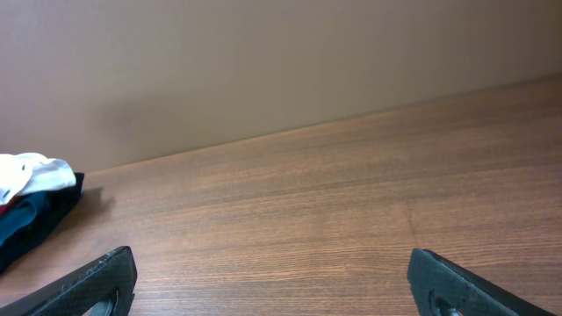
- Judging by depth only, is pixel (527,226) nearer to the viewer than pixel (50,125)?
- Yes
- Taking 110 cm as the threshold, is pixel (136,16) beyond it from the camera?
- No
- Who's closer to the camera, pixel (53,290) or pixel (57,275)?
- Pixel (53,290)
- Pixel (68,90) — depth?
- Approx. 64.9 cm
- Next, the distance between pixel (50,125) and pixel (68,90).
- Approx. 13.1 cm
